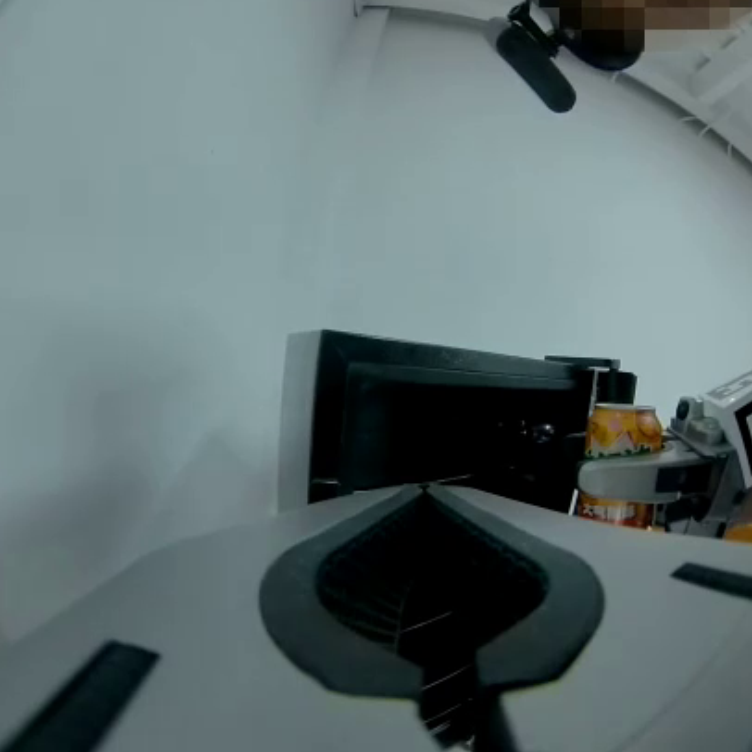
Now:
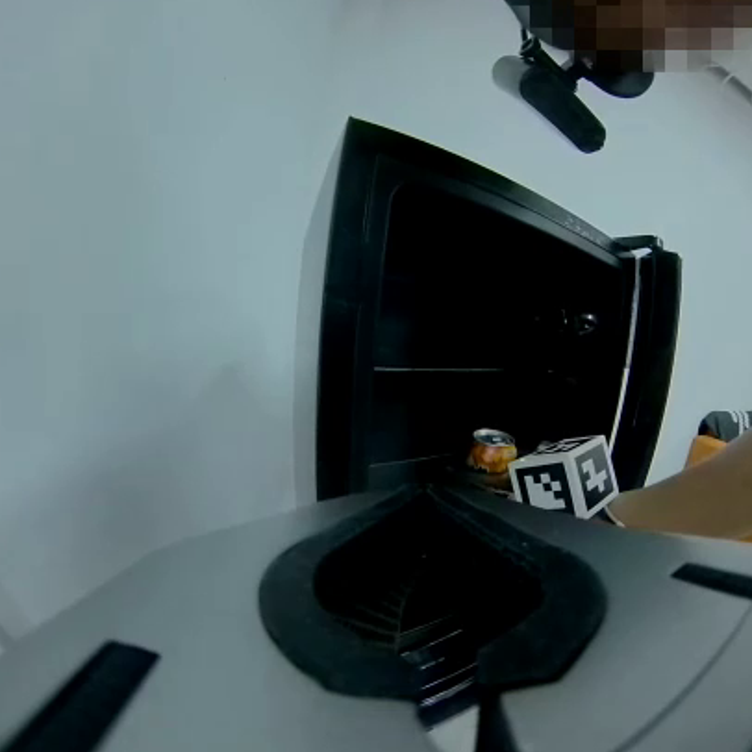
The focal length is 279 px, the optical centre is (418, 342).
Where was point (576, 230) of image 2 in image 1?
[535, 372]
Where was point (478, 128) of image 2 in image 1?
[467, 193]
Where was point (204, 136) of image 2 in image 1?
[200, 209]
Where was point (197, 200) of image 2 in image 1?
[192, 275]
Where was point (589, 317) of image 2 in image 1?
[547, 428]
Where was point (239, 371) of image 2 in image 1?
[229, 430]
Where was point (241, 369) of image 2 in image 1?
[230, 428]
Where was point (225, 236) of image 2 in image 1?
[218, 304]
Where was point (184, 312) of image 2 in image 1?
[179, 381]
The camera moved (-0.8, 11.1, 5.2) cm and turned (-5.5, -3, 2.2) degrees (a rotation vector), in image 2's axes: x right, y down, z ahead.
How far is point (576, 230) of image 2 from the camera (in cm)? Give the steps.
Match in image 1: (535, 372)
Lens distortion: too large to triangulate
Estimated depth ≈ 24.6 cm
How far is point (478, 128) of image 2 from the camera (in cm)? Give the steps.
Match in image 1: (467, 193)
Lens distortion: too large to triangulate
Estimated depth ≈ 85.1 cm
